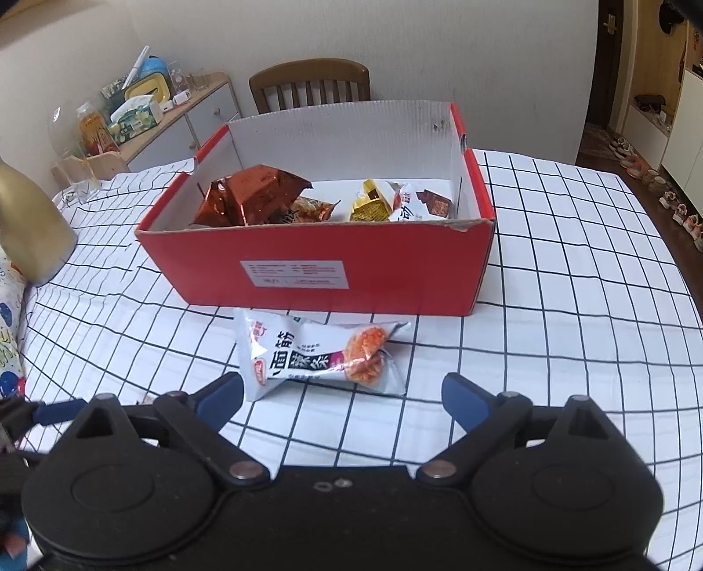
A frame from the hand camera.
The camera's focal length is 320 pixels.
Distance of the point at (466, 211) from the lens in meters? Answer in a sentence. The point at (466, 211) sits about 0.244m away.
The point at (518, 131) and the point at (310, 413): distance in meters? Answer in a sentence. My estimate is 1.162m.
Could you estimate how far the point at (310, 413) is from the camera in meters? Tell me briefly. Close to 0.235m.
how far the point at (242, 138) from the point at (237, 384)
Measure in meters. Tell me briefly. 0.354m
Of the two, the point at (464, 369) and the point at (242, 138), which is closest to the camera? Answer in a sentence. The nearer one is the point at (464, 369).
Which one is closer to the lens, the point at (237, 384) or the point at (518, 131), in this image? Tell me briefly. The point at (237, 384), I think.
